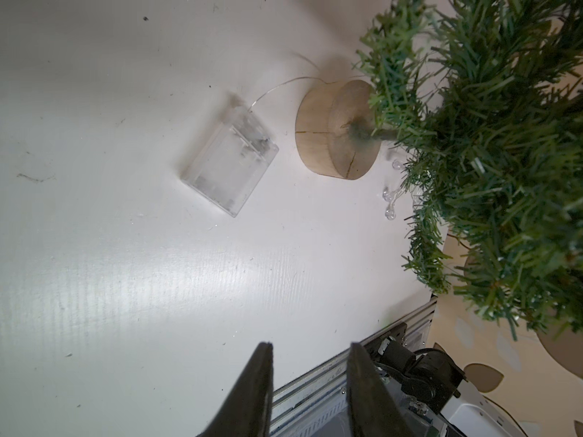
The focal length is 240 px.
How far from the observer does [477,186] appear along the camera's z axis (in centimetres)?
13.7

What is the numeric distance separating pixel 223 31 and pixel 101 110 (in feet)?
0.352

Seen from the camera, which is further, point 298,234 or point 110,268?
point 298,234

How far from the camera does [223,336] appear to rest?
0.271 m

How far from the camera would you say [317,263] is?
0.338 m

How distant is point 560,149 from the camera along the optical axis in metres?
0.110

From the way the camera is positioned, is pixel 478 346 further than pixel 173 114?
Yes

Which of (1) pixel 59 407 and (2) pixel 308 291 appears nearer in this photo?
(1) pixel 59 407

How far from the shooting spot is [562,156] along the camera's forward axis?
0.108 m

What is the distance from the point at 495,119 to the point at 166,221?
9.76 inches

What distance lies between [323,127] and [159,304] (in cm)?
21.1

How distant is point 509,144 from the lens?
12.7 centimetres

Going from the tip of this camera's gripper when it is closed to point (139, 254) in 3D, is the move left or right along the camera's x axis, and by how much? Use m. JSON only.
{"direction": "left", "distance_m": 0.127}

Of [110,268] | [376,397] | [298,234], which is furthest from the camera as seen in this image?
[298,234]

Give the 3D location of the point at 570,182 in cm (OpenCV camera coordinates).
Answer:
(13.1, -1.6, 10.3)

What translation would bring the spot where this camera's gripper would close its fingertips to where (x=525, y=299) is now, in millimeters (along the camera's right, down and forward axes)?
(120, -9, 28)

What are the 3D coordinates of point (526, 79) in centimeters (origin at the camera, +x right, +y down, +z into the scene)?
(14.0, -7.7, 13.3)

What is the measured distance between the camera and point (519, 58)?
13.1 centimetres

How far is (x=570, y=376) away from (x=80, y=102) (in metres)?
0.926

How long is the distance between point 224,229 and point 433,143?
0.193 metres

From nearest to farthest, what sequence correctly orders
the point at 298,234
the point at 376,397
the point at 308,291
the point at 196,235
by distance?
the point at 376,397 → the point at 196,235 → the point at 298,234 → the point at 308,291

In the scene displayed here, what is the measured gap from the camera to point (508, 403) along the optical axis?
58.7cm

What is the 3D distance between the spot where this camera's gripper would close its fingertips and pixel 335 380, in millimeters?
417

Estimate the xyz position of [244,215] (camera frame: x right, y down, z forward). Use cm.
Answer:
(-4.6, -0.3, 25.2)

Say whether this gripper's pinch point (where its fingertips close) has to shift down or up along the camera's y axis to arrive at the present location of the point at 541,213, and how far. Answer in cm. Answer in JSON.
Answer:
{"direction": "up", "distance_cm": 5.3}

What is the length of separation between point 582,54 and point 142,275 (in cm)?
31.6

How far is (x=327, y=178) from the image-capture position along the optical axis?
12.25 inches
